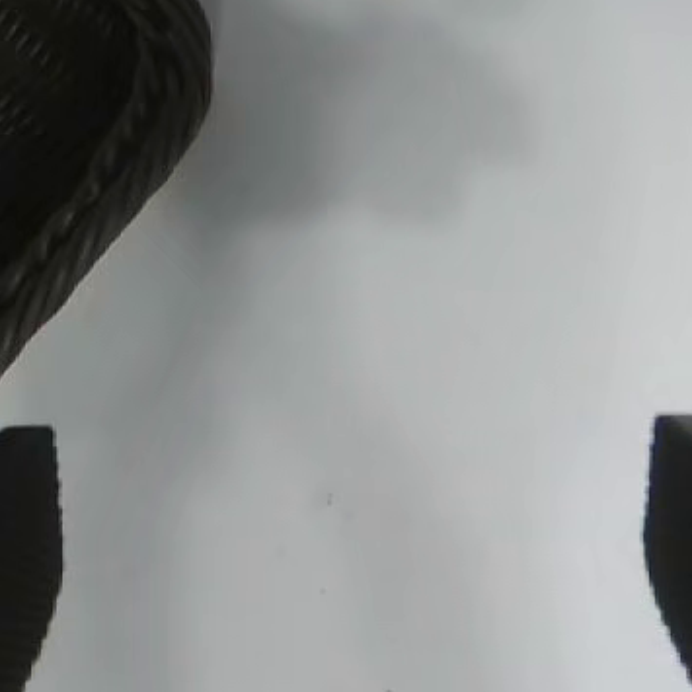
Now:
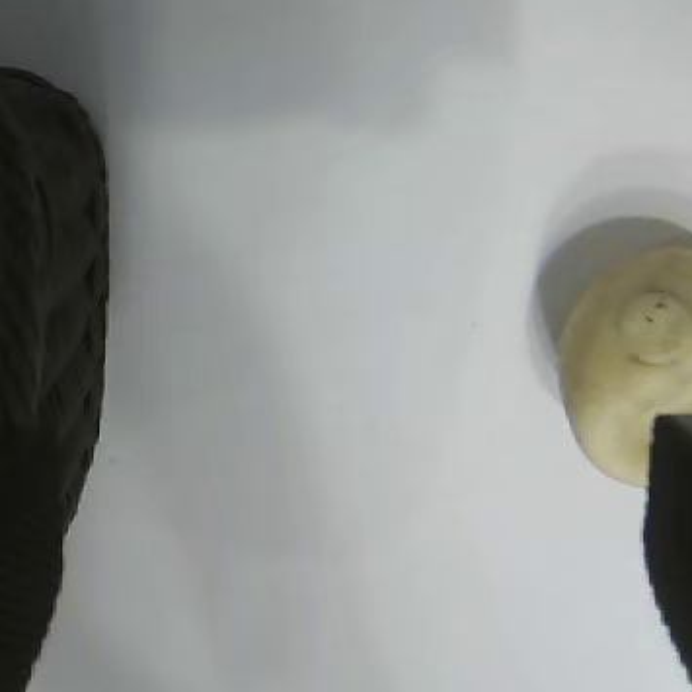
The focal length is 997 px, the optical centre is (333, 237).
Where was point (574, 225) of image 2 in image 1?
out of view
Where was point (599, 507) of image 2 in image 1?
out of view
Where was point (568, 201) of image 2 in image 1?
out of view
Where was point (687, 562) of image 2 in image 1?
on the gripper
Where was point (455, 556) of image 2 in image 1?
out of view
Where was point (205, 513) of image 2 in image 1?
out of view
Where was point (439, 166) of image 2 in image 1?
out of view
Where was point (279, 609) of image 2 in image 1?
out of view
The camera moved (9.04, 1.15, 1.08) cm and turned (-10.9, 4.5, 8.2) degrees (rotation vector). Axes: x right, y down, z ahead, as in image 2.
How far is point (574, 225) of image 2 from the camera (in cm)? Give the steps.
Same point in image 1: out of view, so can't triangulate
Depth ~ 30.0 cm
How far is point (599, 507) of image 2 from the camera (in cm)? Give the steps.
Same point in image 1: out of view, so can't triangulate
Depth ~ 31.2 cm
